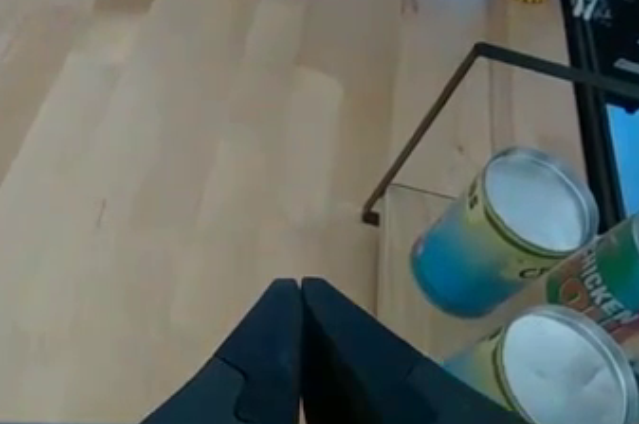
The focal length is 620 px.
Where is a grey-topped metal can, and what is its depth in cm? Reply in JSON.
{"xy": [516, 226], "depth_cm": 32.6}
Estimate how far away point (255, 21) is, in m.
0.58
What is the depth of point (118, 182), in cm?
45.9
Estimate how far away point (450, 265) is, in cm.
37.6
